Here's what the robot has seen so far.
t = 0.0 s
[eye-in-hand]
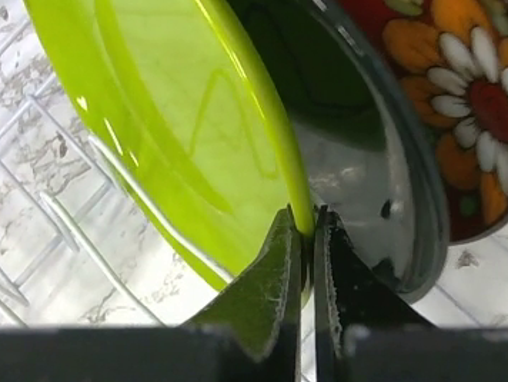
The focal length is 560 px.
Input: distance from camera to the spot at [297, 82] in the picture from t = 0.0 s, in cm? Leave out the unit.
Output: 15.8
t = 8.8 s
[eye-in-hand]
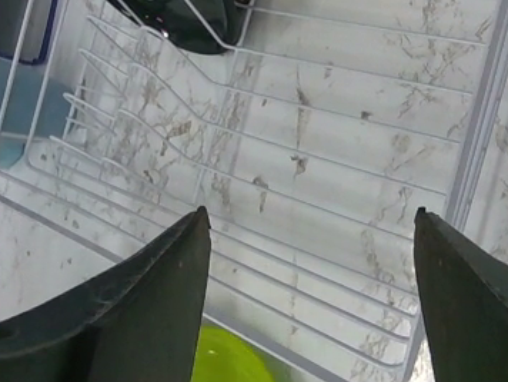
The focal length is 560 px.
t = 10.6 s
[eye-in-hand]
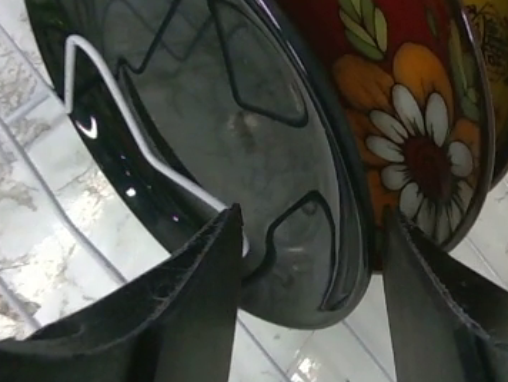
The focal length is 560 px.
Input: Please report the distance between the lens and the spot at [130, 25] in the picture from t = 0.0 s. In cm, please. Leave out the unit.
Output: 17.5
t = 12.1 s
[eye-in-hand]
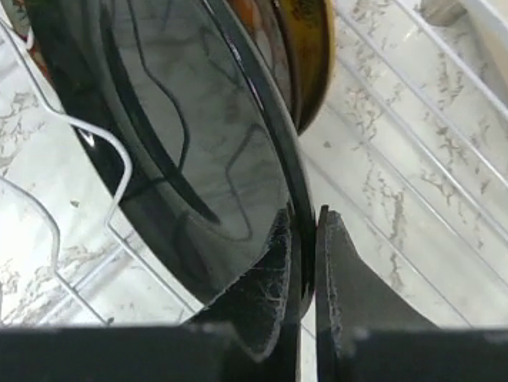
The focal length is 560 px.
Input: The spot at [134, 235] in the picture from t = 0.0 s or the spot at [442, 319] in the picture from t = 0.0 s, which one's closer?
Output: spot at [442, 319] in the picture from t = 0.0 s
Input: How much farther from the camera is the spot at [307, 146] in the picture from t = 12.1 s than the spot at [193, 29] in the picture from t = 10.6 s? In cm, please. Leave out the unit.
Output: 16.1
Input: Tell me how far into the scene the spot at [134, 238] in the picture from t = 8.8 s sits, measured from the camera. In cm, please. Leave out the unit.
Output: 48.8
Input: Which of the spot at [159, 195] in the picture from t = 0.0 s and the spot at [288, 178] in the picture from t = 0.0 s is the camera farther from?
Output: spot at [159, 195] in the picture from t = 0.0 s
